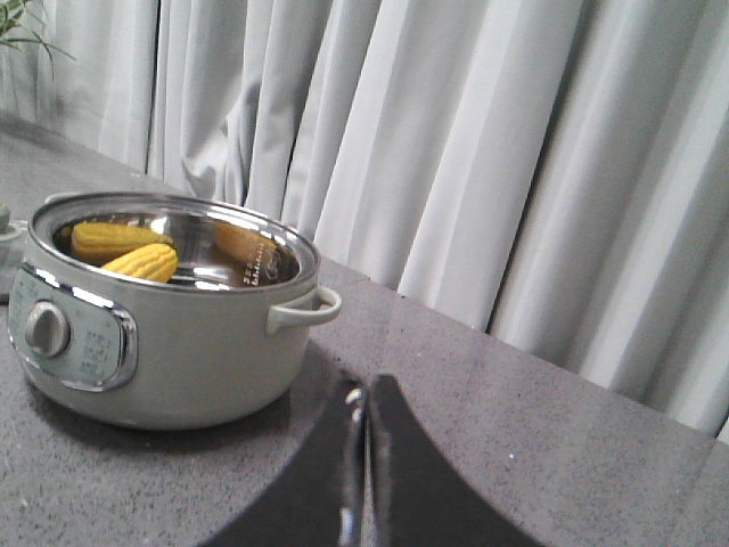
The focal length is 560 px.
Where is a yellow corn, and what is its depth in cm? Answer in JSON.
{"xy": [141, 262], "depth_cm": 51.5}
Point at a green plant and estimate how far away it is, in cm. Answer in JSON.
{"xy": [17, 22], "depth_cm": 130.4}
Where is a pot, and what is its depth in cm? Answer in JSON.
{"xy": [195, 342], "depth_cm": 40.4}
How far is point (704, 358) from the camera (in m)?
0.673
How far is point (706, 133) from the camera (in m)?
0.625
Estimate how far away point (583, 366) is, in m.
0.757
